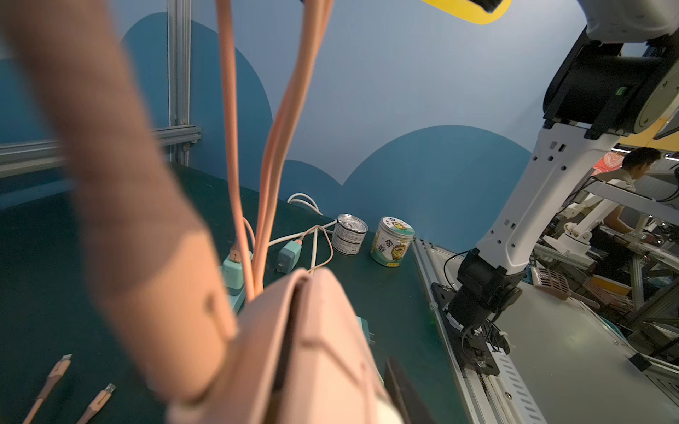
Q1. From this vantage point, how far off is point <495, 108>?
A1. 0.581 meters.

Q2. Tell me the distance between the camera and point <492, 177>.
A2. 0.649 meters.

Q3. Is it point <431, 378> or point <438, 91> that's closer to the camera?
A3. Point <431, 378>.

